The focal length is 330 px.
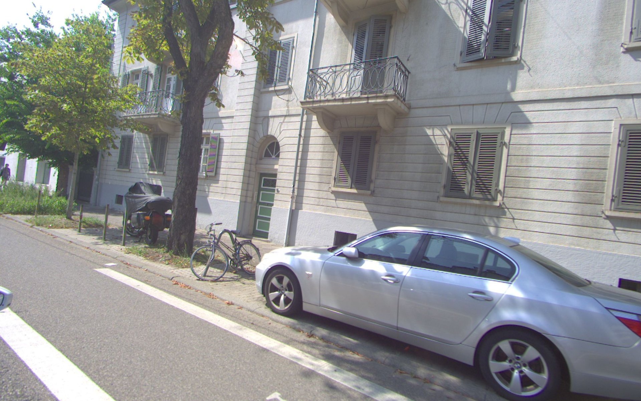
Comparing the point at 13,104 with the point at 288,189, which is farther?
the point at 13,104

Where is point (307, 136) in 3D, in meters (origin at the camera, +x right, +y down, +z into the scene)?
(-0.49, -2.35, 11.00)

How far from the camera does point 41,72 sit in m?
9.33

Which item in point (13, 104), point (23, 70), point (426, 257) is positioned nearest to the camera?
point (426, 257)

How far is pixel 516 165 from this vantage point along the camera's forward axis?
7650 millimetres

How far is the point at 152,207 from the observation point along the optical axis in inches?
311

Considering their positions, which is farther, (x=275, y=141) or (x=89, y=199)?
(x=89, y=199)

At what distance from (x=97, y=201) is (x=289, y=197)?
13.3 meters

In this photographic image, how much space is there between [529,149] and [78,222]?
13048mm

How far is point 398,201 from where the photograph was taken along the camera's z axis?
30.0 ft

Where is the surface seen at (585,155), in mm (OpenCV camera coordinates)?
(5590, -1109, 6983)

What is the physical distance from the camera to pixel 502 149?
781cm

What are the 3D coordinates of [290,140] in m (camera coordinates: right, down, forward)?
(-1.08, -2.28, 11.38)

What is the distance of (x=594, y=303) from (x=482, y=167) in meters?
5.63

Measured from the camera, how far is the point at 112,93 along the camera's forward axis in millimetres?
10695

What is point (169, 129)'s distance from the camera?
14445 mm

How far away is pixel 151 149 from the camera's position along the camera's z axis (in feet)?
51.3

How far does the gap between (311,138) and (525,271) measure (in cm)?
853

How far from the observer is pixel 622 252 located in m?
6.59

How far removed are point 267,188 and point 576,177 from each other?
9154mm

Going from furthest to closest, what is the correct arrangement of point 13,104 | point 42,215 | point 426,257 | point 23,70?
point 13,104 → point 42,215 → point 23,70 → point 426,257

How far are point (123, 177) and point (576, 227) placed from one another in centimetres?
1860
